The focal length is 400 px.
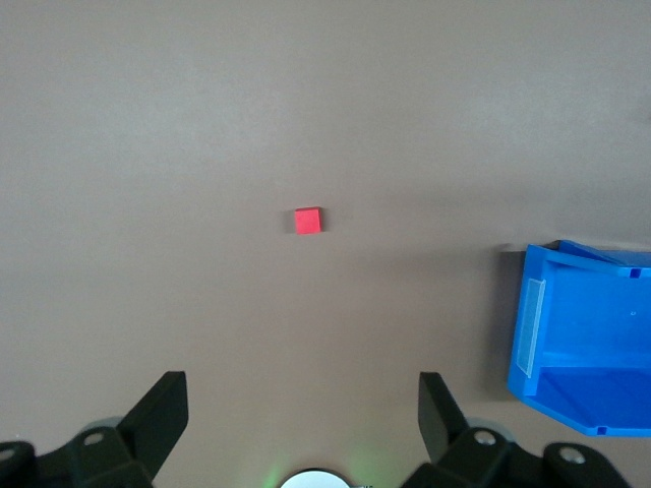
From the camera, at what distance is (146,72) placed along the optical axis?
0.57 m

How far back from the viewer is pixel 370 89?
0.57 metres

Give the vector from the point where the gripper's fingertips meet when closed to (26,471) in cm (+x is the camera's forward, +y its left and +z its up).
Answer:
(-6.8, 6.4, 0.8)

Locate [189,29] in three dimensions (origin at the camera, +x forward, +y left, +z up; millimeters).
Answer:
(556, 198, 311)

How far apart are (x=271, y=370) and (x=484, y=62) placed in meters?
0.58

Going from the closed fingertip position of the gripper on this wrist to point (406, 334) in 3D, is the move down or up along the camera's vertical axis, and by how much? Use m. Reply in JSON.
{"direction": "down", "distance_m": 0.081}

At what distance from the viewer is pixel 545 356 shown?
656mm

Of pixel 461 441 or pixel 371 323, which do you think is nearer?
pixel 461 441

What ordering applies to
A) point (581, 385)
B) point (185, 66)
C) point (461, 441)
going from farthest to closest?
point (581, 385) → point (185, 66) → point (461, 441)

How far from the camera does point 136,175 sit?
0.60 metres

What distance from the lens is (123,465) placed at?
8.7cm

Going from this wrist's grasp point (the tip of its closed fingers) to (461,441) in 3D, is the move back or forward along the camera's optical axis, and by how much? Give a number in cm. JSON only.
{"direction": "back", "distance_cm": 5.8}

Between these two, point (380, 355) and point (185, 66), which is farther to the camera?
point (380, 355)

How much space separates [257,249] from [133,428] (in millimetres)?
517

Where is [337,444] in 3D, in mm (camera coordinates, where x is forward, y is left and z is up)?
(699, -15, -350)

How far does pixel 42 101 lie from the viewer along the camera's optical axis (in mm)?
578

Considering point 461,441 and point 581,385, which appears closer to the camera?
point 461,441

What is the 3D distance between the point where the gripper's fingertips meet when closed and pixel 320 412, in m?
0.57

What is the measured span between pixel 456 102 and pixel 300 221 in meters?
0.29

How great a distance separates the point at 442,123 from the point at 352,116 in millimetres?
135

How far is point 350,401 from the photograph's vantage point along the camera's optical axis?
0.68 meters

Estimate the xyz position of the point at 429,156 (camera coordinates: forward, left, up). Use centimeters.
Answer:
(59.2, -15.2, 13.9)

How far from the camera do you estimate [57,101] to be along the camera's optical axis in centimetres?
57.8

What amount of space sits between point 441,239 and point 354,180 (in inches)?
6.53

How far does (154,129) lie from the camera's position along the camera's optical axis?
586mm

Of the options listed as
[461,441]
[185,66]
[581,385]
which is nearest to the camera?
[461,441]

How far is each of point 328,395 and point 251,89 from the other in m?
0.51
